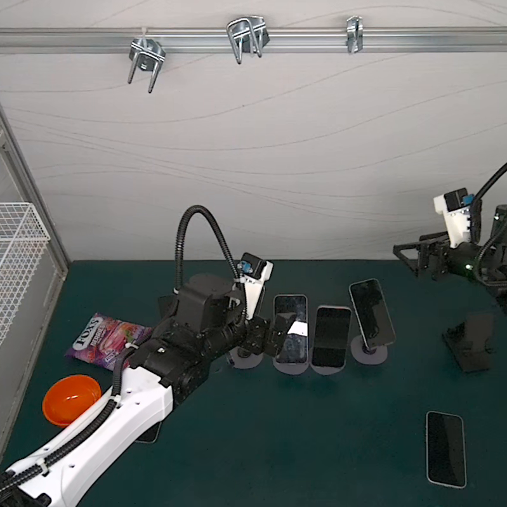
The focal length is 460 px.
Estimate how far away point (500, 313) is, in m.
0.67
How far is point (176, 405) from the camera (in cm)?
57.1
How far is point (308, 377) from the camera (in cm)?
102.8
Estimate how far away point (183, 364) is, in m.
0.57
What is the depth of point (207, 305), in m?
0.58
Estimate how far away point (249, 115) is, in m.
0.95
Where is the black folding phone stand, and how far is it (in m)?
(176, 304), 0.591 m
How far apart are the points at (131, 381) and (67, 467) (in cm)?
11.9
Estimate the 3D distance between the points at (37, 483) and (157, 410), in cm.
14.4
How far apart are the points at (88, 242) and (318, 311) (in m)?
0.67
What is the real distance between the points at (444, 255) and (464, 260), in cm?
3.2
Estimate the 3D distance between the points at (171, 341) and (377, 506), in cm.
51.4
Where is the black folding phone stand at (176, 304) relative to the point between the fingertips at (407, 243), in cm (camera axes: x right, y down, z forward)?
-37.8, 11.5, -27.9
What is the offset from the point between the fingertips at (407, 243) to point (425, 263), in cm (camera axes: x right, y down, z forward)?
0.4, 4.5, -8.5
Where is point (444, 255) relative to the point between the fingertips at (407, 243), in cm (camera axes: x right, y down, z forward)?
3.3, 3.2, -9.5
